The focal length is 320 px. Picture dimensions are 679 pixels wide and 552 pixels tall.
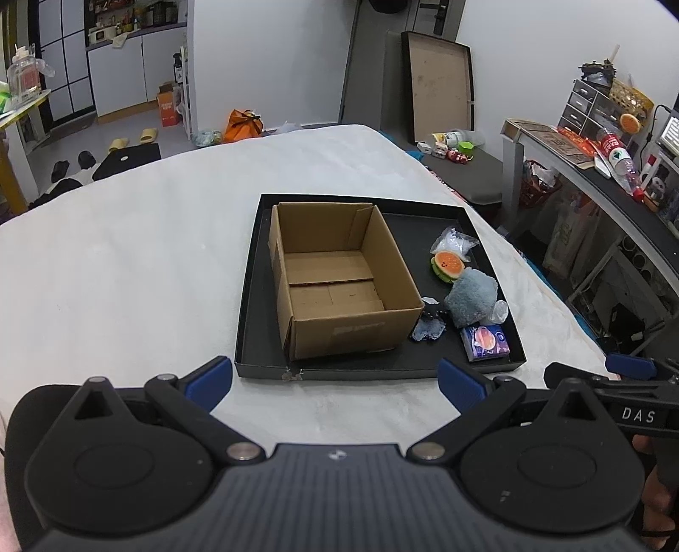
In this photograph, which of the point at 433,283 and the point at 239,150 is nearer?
the point at 433,283

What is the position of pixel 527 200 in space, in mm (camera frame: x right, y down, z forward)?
(524, -226, 721)

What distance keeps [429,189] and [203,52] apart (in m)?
1.285

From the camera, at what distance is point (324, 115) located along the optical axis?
1704 mm

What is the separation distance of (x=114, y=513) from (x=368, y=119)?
1805 mm

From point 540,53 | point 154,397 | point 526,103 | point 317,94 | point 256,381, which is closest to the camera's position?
point 154,397

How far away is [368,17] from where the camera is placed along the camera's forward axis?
1.204 m

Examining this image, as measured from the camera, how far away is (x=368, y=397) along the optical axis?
0.357m

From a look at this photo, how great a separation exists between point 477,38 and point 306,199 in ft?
3.200

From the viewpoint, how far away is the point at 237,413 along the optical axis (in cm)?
32.6

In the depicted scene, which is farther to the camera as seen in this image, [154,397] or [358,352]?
[358,352]

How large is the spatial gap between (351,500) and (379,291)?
0.394 metres

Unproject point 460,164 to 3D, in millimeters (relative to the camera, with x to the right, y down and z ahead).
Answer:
(389, -368, 872)

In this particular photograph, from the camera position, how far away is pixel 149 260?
0.451m

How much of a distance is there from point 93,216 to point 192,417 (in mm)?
658

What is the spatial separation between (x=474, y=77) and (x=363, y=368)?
1128 mm

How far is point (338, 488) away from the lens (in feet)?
0.161

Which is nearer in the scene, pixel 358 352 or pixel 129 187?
pixel 358 352

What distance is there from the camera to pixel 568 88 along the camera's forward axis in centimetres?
61.3

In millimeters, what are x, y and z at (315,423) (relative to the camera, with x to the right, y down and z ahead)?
(-20, 156, 332)

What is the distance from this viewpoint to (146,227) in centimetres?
50.0

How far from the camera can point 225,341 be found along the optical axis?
0.380m

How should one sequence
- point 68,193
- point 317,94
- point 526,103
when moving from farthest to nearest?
point 317,94
point 526,103
point 68,193
